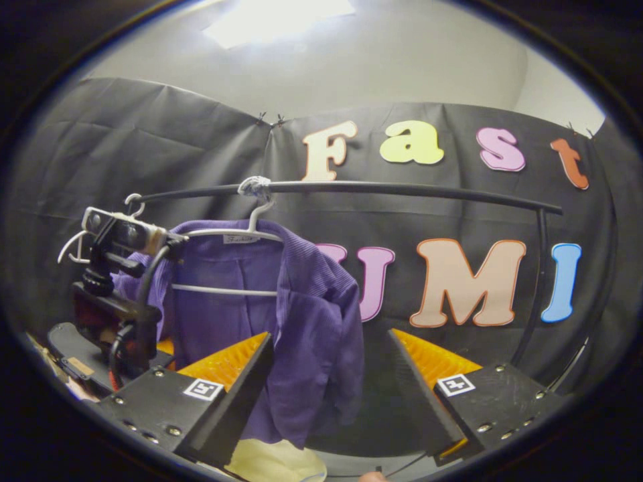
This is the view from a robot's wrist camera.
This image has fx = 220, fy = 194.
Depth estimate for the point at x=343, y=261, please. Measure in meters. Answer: About 0.696 meters.
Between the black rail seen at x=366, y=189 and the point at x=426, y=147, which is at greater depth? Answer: The point at x=426, y=147, by depth.
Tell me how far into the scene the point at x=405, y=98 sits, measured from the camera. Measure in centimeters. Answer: Estimated at 79.7 centimeters.
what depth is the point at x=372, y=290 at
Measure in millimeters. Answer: The depth is 636 millimeters.
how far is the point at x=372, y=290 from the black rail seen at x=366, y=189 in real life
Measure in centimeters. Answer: Around 45.3 centimeters.
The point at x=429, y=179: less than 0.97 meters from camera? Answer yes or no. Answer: yes
